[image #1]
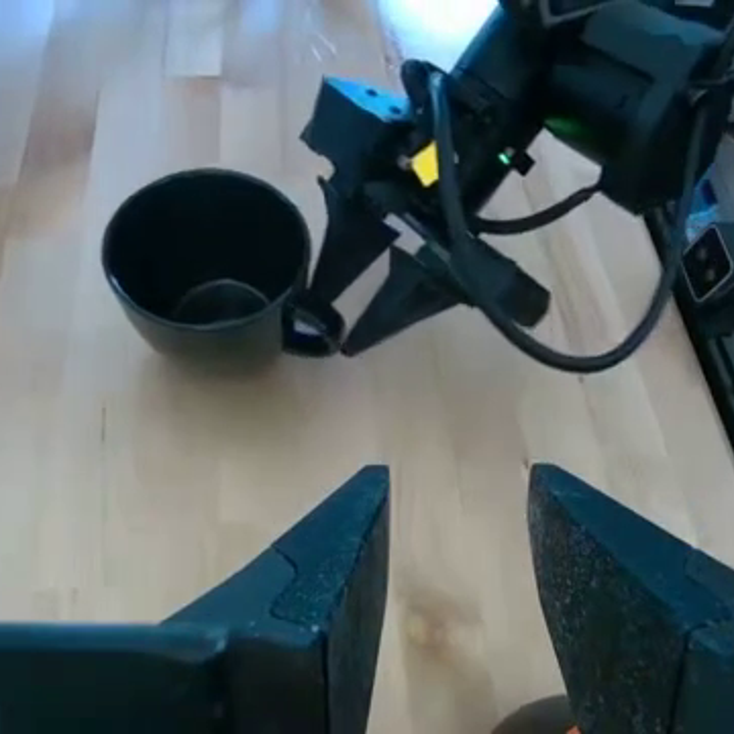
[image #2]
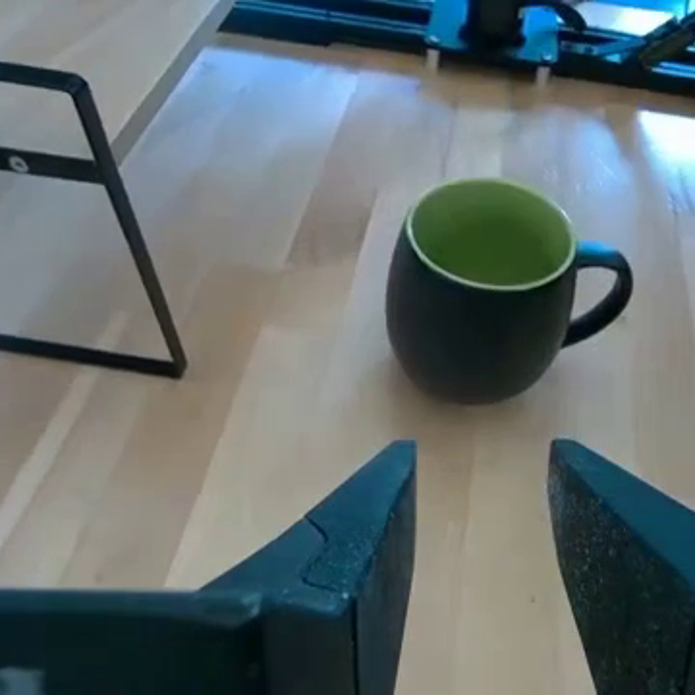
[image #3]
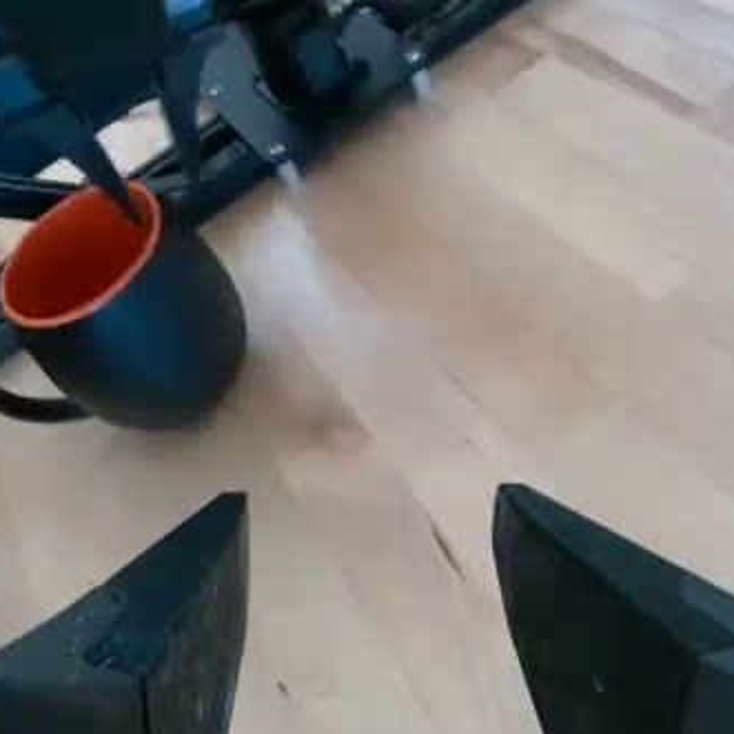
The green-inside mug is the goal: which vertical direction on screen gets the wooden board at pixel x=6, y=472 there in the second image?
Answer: up
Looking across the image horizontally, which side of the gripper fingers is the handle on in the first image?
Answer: left
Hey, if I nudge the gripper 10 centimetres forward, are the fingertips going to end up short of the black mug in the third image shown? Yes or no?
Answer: yes
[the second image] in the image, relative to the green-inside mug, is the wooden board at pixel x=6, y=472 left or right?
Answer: left
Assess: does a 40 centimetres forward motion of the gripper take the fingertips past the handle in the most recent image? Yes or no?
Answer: yes
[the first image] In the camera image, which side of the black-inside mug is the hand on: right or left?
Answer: right
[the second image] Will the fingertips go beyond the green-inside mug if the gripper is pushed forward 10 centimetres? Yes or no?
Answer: no
